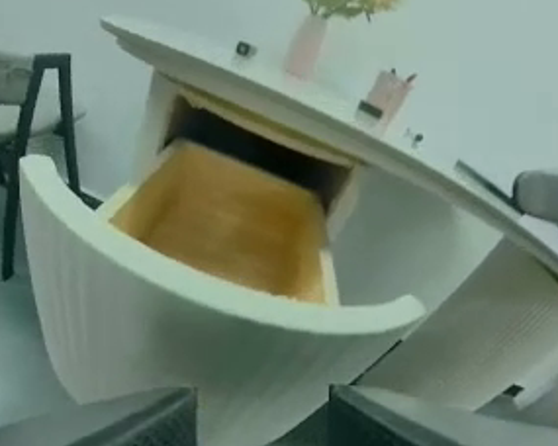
1. what depth is the point at (143,159) at
Roughly is fine.
40 cm
2. distance from camera to the point at (357,288)? Roughly is fine.
108 cm
3. Can you tell me which is farther away, the point at (369,145) or the point at (357,55)?
The point at (357,55)
4. Of the two, the point at (192,165) and the point at (494,106), which is closest to the camera?
The point at (192,165)
5. I want to know how far the point at (416,370) is from the camera. Roughly is fine.
72 cm
6. Determine the distance from the point at (494,106) to the point at (369,145). Roughly is fine.
77 cm
7. how far is it the point at (357,55) to the point at (192,165)
Roughly is fine.
60 cm
